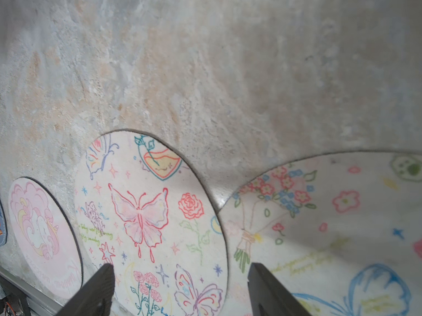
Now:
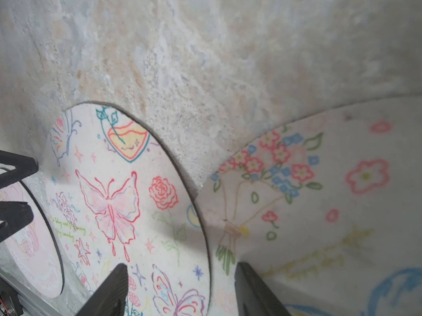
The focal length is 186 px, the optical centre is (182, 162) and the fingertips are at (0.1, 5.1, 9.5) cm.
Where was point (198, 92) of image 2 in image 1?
[224, 132]
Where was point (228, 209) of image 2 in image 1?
[246, 220]
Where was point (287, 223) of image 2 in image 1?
[291, 232]
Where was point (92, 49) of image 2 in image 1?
[134, 90]
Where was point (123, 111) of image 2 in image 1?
[159, 140]
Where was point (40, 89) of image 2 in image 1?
[80, 114]
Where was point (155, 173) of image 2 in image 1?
[184, 190]
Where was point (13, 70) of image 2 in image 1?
[52, 95]
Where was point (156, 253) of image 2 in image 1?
[180, 254]
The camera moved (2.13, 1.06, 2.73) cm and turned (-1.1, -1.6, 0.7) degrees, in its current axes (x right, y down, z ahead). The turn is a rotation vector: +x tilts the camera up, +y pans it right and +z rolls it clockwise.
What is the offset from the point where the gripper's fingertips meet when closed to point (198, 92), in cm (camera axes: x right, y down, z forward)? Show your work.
Match in image 1: (224, 132)
Lens distortion: small
With the camera's turn undone = (224, 132) rotated by (1.1, 1.6, -0.7) degrees = (229, 128)
Parallax in y = 128 − 92 = 36 px
Pixels from centre = 128 − 162 = -34 px
Depth = (focal length × move down − pixels from centre × move ahead) / parallax = (186 × 1.06 − (-34) × 2.73) / 36 = (197.16 − (-92.82)) / 36 = 289.98 / 36 = 8.1 cm
Right of the camera ≈ 0.7 cm
Down from the camera ≈ -2.8 cm
From the fingertips = (right, down, depth) − fingertips = (0.7, -2.8, 8.1) − (0.1, 5.1, 9.5) = (0.6, -7.9, -1.4) cm
If I closed now, would that point be between the fingertips? no
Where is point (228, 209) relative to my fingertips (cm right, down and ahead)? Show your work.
Match in image 1: (246, 220)
Lens distortion: small
With the camera's turn undone = (246, 220) rotated by (1.1, 1.6, -0.7) degrees = (252, 216)
Parallax in x = 252 − 228 = 24 px
Pixels from centre = 252 − 182 = 70 px
Depth = (focal length × move right − pixels from centre × move ahead) / parallax = (186 × 2.13 − 70 × 2.73) / 24 = (396.18 − 191.1) / 24 = 205.08 / 24 = 8.5 cm
Right of the camera ≈ 2.1 cm
Down from the camera ≈ 2.0 cm
From the fingertips = (right, down, depth) − fingertips = (2.1, 2.0, 8.5) − (0.1, 5.1, 9.5) = (2.0, -3.1, -1.0) cm
If I closed now, would that point be between the fingertips? no
